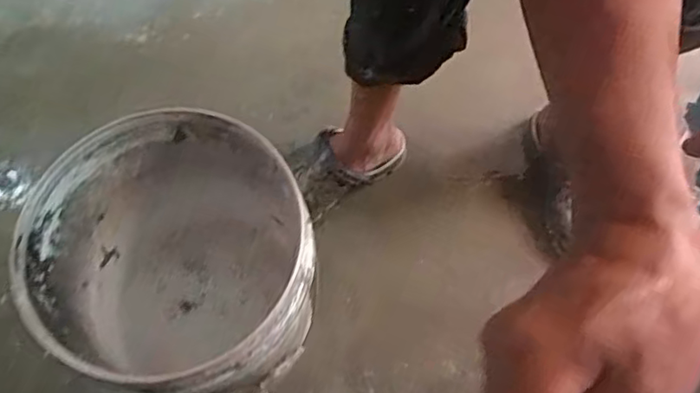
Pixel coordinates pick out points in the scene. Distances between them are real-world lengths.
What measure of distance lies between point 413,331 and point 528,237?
22.0 centimetres

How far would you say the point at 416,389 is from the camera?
863 millimetres

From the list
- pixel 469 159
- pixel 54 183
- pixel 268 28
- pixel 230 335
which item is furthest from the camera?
pixel 268 28

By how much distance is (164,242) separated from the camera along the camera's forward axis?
0.887 metres

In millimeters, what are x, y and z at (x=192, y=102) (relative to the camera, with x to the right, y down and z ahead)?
(-280, -167, 1084)

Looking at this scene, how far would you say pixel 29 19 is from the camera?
3.862ft

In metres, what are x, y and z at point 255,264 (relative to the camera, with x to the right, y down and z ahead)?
(-0.133, 0.095, 0.862)

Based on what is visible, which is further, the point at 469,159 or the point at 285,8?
the point at 285,8

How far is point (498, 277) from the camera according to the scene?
0.907 m

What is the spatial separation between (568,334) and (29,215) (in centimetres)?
59.0

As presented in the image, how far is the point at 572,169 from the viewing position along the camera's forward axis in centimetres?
26.8

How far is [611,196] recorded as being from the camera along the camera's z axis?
0.257 metres

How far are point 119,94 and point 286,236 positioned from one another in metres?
0.496

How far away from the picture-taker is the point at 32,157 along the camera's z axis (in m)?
1.065

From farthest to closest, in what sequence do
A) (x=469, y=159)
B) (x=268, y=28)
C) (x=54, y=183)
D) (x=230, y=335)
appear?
(x=268, y=28) → (x=469, y=159) → (x=230, y=335) → (x=54, y=183)

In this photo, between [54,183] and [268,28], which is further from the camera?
[268,28]

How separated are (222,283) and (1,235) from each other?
1.814 ft

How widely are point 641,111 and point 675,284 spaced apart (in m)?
0.073

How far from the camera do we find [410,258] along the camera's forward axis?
956 millimetres

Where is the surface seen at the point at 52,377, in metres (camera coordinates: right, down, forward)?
(-0.431, 0.263, 0.889)

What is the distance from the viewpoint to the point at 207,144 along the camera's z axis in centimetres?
71.5

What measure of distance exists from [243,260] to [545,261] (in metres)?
0.435

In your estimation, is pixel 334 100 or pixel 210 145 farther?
pixel 334 100
